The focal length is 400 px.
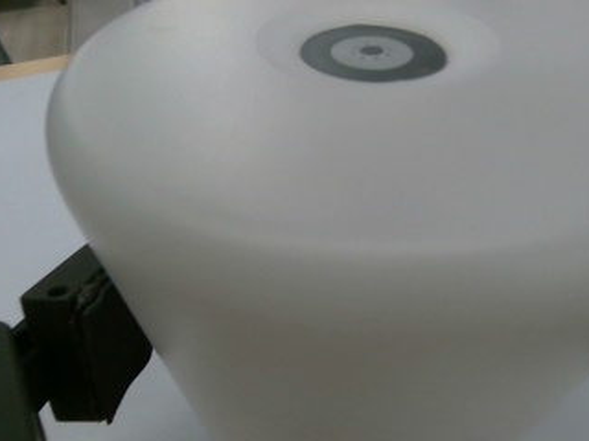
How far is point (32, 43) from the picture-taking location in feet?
7.357

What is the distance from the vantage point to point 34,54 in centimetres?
213.5

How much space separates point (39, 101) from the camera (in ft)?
0.976

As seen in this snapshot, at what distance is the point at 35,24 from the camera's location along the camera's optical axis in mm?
2438

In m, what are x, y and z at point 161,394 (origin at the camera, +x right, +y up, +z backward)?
(-0.047, -0.062, -0.144)

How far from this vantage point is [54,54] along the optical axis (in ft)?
6.970

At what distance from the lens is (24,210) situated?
216 millimetres

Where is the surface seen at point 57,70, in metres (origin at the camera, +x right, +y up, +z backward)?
(-0.216, 0.137, -0.371)

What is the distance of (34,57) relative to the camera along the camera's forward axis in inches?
82.61

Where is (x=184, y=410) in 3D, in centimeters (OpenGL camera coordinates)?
(-3.8, -6.6, -13.9)

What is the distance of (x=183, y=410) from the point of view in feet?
0.457

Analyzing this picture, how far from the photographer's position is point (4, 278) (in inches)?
7.28
